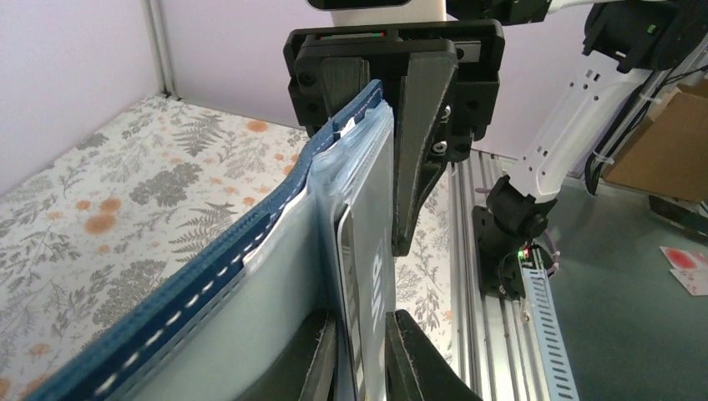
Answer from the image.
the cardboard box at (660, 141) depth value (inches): 29.9
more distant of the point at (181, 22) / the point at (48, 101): point at (181, 22)
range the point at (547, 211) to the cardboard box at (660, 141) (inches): 18.1
